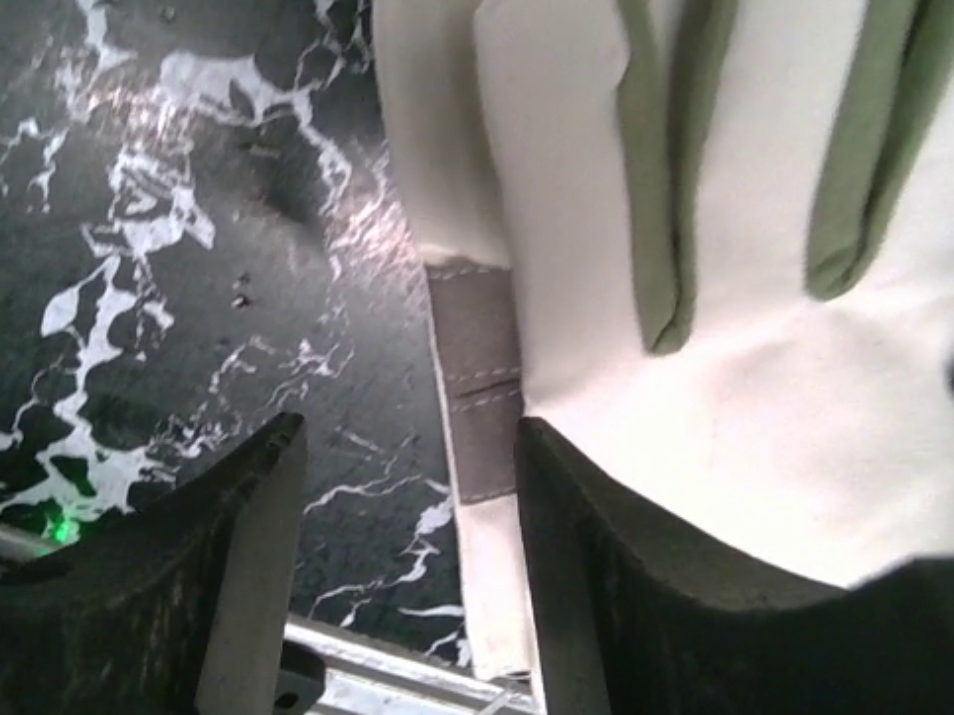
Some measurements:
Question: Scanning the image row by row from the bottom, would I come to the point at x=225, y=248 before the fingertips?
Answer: No

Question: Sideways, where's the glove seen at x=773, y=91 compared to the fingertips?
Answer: Right by 6.2 centimeters

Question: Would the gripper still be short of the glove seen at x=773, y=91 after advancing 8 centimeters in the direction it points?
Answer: No

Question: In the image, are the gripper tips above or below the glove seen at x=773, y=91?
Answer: Below

